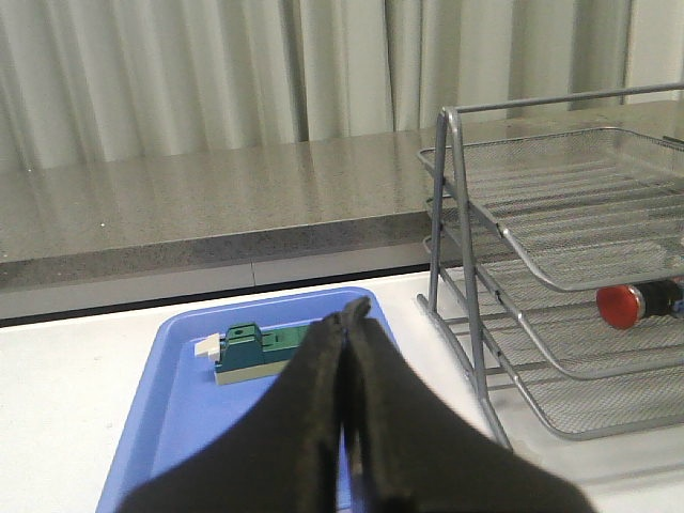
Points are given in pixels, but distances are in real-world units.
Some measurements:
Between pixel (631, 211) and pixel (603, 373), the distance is 23.6 centimeters.
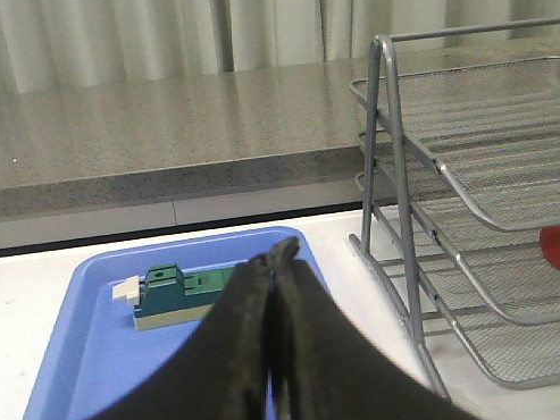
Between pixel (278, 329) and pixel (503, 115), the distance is 55.8 centimeters.
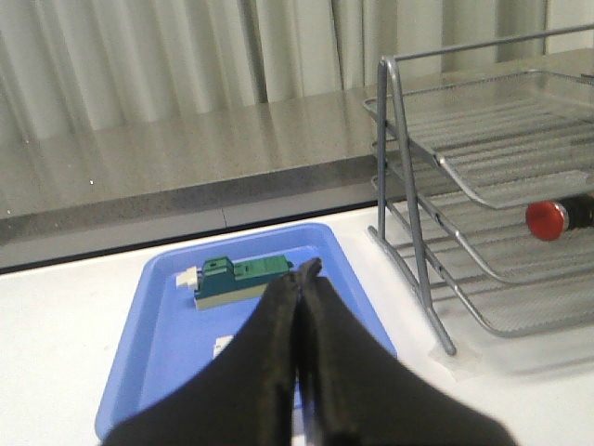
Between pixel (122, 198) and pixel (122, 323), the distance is 21.9 centimeters.
